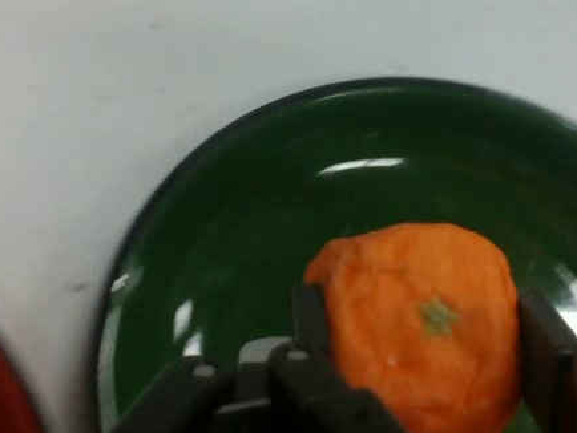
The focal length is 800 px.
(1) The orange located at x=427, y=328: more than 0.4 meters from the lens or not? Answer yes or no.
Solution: no
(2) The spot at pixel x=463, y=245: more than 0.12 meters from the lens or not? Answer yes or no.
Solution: yes
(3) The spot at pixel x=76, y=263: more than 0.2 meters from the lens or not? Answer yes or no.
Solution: yes
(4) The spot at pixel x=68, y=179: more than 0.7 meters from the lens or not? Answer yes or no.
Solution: no
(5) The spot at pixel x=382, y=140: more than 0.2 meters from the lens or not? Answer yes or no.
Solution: yes
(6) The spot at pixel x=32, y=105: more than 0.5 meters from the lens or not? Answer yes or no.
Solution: no
